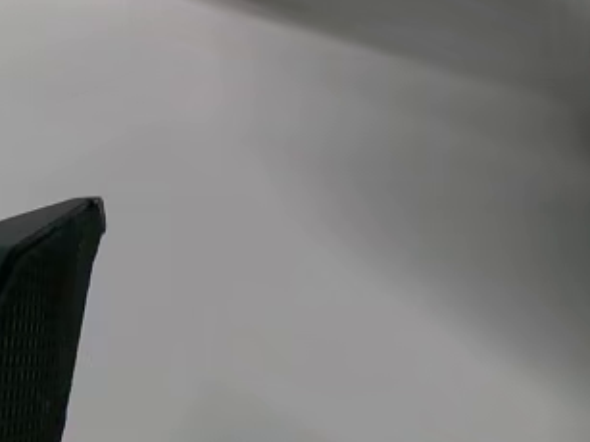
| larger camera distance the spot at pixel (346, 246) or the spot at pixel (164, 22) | The spot at pixel (164, 22) |
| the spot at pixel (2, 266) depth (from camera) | 2.9 inches |
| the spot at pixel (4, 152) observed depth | 9.8 inches |
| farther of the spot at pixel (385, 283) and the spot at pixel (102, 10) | The spot at pixel (102, 10) |
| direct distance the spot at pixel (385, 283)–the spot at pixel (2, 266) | 5.6 inches |
